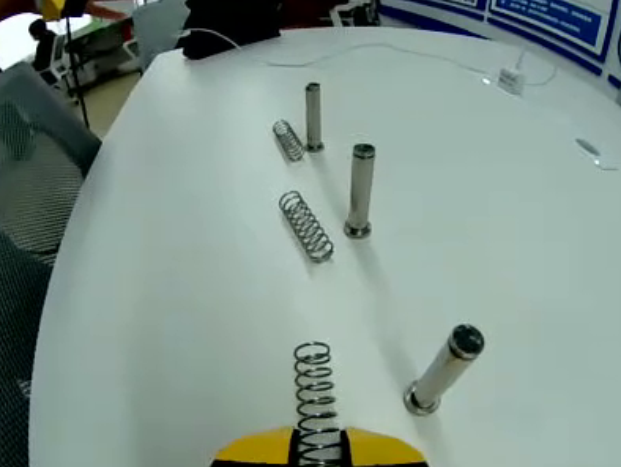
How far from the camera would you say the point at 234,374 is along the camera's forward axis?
0.140 m

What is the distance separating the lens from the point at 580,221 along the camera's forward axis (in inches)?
8.41

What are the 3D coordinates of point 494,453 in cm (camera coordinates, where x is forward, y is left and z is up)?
(10.5, -8.1, -9.4)

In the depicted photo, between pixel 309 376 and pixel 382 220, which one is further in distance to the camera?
pixel 382 220

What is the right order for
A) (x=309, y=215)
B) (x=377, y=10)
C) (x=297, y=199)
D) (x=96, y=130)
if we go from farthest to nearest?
(x=377, y=10) → (x=96, y=130) → (x=297, y=199) → (x=309, y=215)

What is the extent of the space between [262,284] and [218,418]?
7.5cm

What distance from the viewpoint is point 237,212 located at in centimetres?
22.0

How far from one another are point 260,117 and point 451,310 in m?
0.264

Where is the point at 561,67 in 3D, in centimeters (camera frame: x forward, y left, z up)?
(162.8, -172.6, 125.4)

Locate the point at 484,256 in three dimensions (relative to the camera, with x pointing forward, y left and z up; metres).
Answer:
(0.187, -0.109, -0.012)

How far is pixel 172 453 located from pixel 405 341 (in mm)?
121

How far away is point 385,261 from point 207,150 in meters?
0.191

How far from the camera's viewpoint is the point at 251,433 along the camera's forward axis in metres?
0.119

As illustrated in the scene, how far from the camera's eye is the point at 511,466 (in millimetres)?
99

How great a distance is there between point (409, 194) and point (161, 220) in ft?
0.578

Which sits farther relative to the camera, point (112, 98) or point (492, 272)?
point (112, 98)

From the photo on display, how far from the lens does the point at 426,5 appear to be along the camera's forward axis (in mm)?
2872

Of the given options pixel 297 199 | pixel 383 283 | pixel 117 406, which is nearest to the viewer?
pixel 117 406

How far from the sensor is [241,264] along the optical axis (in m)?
0.187

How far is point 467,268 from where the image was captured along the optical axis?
181mm

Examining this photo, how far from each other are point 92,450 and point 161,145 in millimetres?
275

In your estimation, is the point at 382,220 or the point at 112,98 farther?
the point at 112,98

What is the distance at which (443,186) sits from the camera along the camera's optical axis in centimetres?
23.8
